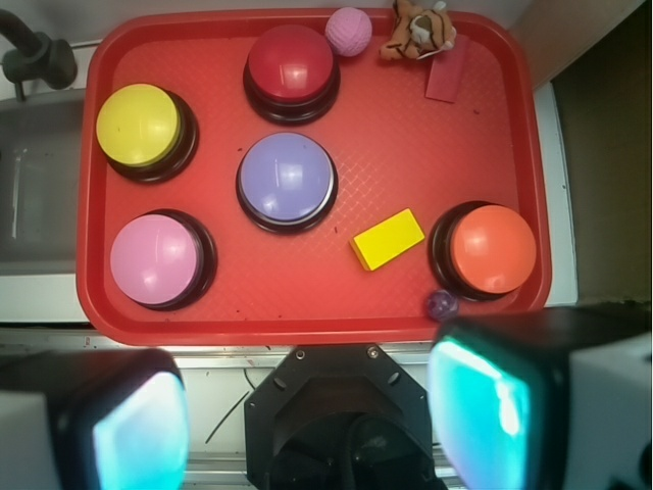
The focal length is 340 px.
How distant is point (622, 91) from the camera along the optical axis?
245mm

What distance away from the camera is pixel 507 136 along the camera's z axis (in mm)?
311

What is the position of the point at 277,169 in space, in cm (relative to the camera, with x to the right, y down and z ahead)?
(-2.6, -6.4, 26.9)

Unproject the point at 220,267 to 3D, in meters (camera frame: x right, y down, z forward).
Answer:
(-0.078, 0.016, 0.294)

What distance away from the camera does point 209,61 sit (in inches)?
12.24

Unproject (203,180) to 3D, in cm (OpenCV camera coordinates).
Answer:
(-9.5, -6.3, 30.0)

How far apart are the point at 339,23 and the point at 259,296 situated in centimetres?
25.1

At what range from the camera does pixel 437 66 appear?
303 millimetres

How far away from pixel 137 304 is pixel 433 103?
0.326 meters

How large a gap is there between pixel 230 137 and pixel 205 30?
0.110 m

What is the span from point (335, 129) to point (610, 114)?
0.789 ft

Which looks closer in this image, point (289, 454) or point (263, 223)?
point (289, 454)

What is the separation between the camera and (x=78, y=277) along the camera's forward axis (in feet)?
0.921

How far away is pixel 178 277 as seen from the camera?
26.2cm

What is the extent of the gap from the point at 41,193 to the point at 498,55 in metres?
0.464

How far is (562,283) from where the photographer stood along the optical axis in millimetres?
308

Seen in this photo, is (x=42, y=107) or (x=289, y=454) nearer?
(x=289, y=454)

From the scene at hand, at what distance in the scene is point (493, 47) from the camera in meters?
0.314

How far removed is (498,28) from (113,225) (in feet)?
1.339

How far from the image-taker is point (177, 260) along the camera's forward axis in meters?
0.263

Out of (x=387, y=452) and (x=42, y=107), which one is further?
(x=42, y=107)
